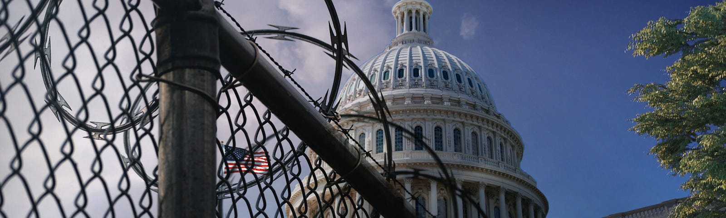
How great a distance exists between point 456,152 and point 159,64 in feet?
239

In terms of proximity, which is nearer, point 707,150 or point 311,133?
point 311,133

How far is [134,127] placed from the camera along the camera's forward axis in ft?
7.94

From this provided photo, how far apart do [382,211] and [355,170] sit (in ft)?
0.88

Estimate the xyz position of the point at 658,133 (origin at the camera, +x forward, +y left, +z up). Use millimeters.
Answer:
(24656, -8514, -712)

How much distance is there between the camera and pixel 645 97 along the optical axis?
2483 cm

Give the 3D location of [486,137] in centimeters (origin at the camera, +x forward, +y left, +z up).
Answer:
(7712, -1114, -260)

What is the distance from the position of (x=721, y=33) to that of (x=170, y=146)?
24457mm

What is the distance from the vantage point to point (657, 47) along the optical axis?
24.3 meters

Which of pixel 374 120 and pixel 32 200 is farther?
pixel 374 120

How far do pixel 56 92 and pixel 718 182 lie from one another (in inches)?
857

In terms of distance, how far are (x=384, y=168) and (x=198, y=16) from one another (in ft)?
4.22

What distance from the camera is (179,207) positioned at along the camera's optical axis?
7.25 feet

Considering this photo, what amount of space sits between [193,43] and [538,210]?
79.1 metres

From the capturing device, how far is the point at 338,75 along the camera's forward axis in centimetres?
325

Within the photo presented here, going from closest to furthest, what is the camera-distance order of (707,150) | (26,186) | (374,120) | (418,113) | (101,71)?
(26,186)
(101,71)
(374,120)
(707,150)
(418,113)

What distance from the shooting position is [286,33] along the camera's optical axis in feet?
11.0

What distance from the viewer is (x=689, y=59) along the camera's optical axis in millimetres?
24078

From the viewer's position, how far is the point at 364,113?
356 cm

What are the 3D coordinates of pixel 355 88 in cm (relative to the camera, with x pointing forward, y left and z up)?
(7975, 74, 188)

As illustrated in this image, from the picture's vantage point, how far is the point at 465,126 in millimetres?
76562

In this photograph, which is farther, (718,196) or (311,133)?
(718,196)

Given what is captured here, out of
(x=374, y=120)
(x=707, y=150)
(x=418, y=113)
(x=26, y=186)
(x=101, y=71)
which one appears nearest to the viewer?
(x=26, y=186)
